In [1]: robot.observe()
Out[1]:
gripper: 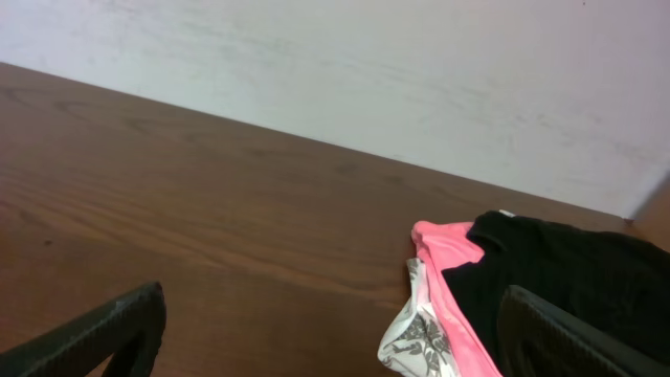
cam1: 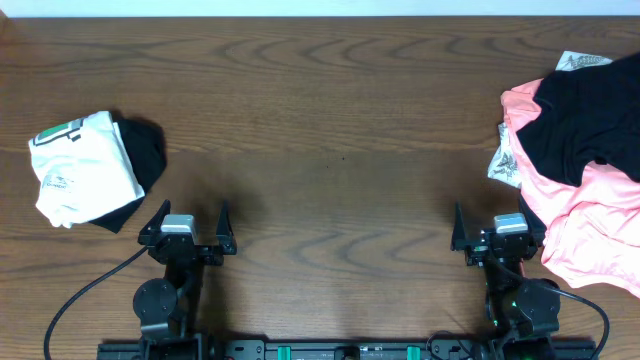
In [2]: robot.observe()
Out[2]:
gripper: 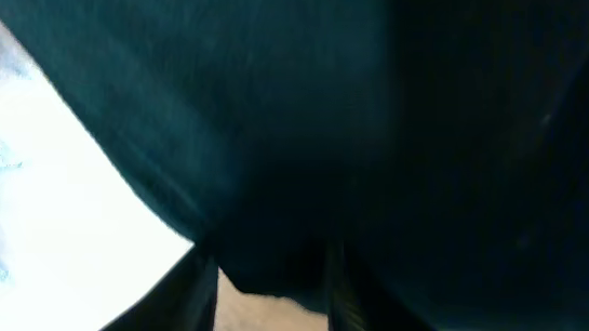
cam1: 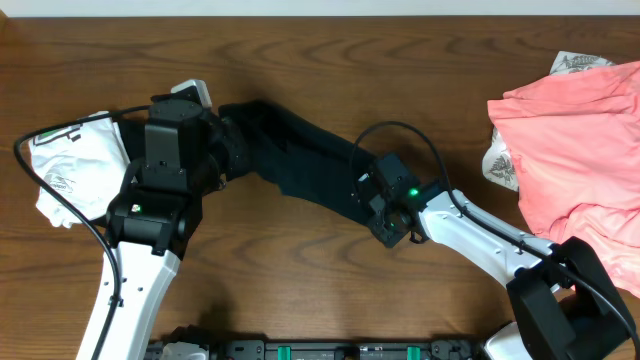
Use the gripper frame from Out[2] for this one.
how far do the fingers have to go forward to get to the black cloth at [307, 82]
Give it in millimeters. 18
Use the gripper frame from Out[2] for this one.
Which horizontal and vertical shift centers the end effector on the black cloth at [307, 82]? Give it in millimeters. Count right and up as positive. (+10, +45)
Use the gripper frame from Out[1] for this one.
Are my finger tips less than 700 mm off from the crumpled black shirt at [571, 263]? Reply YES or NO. YES.
